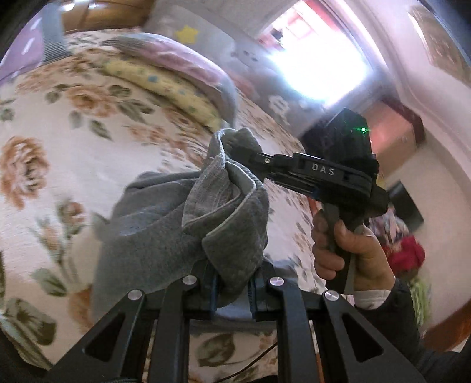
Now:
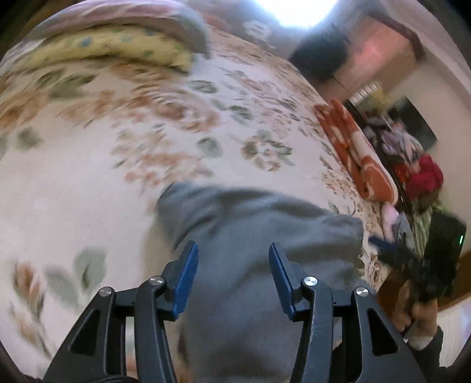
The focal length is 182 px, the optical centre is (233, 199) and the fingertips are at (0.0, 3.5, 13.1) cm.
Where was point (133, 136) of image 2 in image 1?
[171, 166]
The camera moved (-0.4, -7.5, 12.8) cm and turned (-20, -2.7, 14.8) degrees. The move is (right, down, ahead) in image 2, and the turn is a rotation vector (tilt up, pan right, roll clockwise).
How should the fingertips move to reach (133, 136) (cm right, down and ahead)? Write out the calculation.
Same point in image 1: (171, 166)
Lens distortion: too large to triangulate
Depth by eye ≈ 22.9 cm
Right of the camera ≈ -14.9 cm
Down from the camera ≈ -9.2 cm
Offset = (right, down, depth) − fingertips = (-14.9, -9.2, 22.9) − (0.0, 3.5, 13.1) = (-14.9, -12.7, 9.8) cm
Would closing now pinch that exact spot? no
